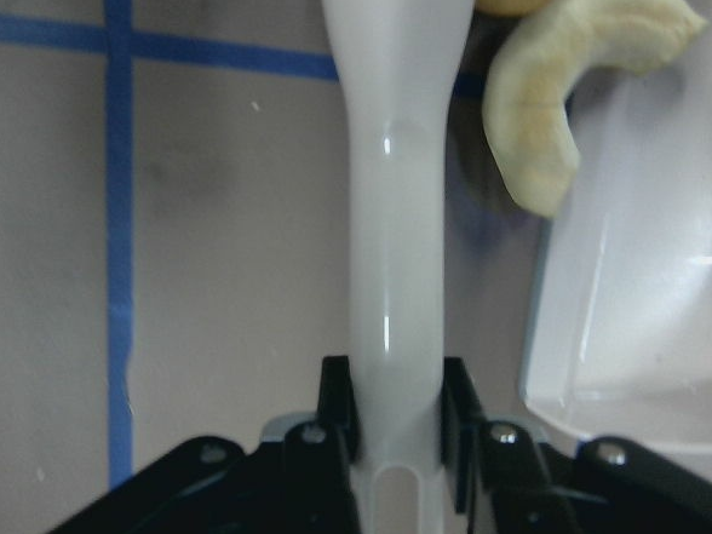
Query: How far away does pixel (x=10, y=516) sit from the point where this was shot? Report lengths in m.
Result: 0.245 metres
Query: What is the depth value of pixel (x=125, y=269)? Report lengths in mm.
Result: 232 millimetres
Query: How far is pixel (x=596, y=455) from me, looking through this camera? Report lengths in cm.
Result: 10.8 centimetres
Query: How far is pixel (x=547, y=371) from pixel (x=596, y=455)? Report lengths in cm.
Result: 19.4 centimetres
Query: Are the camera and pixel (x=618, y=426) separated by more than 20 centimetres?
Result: yes
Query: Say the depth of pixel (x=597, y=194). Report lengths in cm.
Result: 27.6 centimetres
